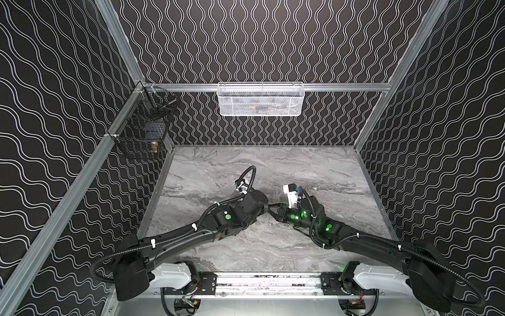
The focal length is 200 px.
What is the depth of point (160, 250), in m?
0.432
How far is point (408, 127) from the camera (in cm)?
84.3
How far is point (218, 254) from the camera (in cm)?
83.0
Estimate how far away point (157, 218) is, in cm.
93.0
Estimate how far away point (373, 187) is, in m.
1.098
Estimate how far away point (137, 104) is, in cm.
85.7
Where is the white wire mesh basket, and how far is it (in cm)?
(277, 101), 96.2 cm
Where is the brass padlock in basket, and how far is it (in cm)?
(154, 144), 82.1 cm
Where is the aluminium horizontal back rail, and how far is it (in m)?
(147, 87), 0.927 m
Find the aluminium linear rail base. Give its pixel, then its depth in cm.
(243, 285), 77.0 cm
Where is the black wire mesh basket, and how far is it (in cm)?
(141, 133), 94.8 cm
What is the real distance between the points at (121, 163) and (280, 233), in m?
0.738
